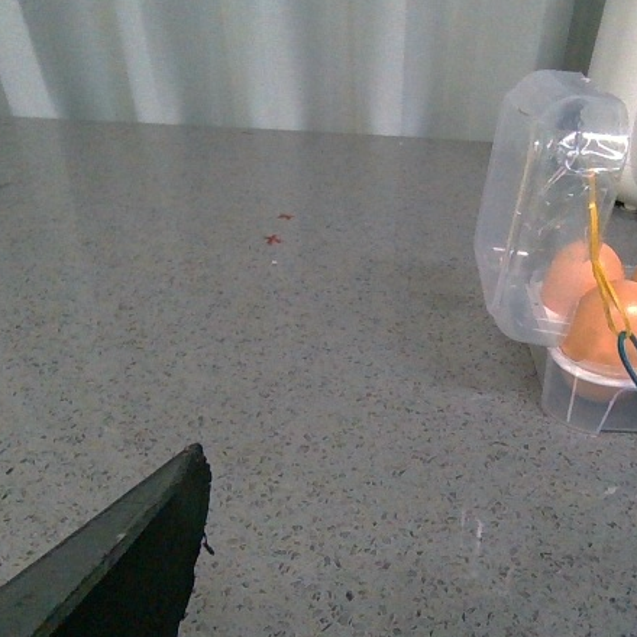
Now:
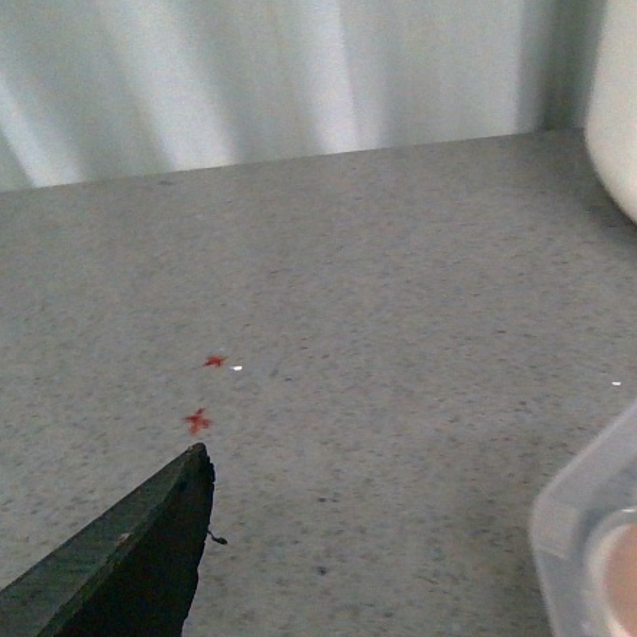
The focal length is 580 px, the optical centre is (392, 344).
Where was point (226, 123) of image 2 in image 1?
[301, 97]
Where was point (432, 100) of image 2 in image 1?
[462, 104]
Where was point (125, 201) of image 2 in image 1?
[213, 139]
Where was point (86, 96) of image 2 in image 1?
[199, 57]
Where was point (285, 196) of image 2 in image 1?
[340, 151]
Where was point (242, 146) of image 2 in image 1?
[309, 118]
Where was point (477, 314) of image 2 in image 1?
[475, 219]
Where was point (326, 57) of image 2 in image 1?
[387, 57]
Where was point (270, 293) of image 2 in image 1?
[325, 193]
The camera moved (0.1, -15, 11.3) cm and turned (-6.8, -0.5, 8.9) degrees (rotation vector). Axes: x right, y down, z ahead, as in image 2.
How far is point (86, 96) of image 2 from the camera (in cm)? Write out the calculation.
In image 1: (199, 57)
Lens distortion: small
Corrected for the turn = (199, 57) rotated by (6.8, 0.5, -8.9) degrees = (142, 3)
Disparity in y = 3 - 96 = -93 px
Pixels from centre = 3 - 344 = -341 px
Depth = (focal length * move down - pixels from centre * move ahead) / disparity = (580 * (-15) - (-341) * 11.3) / (-93) = (-8700 - (-3853.3)) / (-93) = -4846.7 / (-93) = 52.1 cm
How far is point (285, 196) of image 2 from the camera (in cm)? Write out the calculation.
In image 1: (340, 151)
Lens distortion: small
Corrected for the turn = (340, 151) rotated by (6.8, 0.5, -8.9) degrees = (307, 82)
Disparity in y = 82 - 196 = -114 px
Pixels from centre = 82 - 344 = -262 px
Depth = (focal length * move down - pixels from centre * move ahead) / disparity = (580 * (-15) - (-262) * 11.3) / (-114) = (-8700 - (-2960.6)) / (-114) = -5739.4 / (-114) = 50.3 cm
